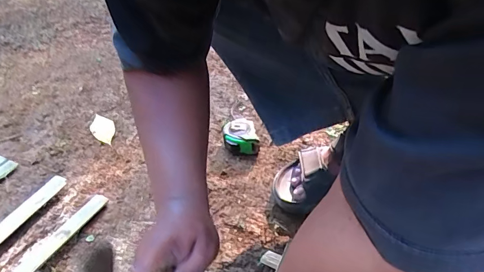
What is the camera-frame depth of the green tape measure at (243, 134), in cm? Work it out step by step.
Edges: (223, 138), (259, 138)
True size parallel to the image plane ≈ 7.1 cm
Apparent size = 259 − 223 = 36 px
Focal length ≈ 370 px
Depth = focal length × true size / apparent size = 370 × 7.1 / 36 = 73.0 cm
